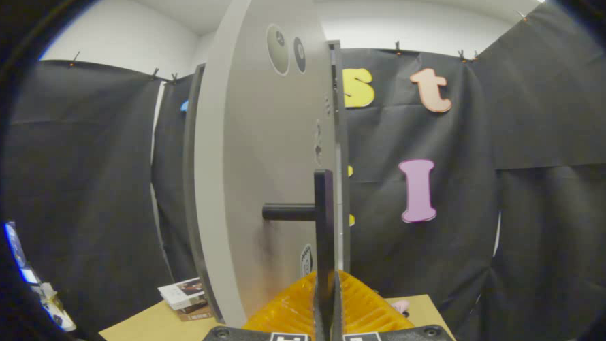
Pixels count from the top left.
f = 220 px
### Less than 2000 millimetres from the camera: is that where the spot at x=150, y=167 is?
Yes

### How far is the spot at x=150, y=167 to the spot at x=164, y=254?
570 millimetres

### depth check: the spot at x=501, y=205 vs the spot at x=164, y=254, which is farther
The spot at x=164, y=254

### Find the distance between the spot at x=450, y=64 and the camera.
894 millimetres

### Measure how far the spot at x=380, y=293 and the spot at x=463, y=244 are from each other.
505 millimetres

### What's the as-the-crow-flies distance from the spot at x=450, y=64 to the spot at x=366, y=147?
767 millimetres

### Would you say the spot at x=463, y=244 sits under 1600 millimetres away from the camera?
Yes

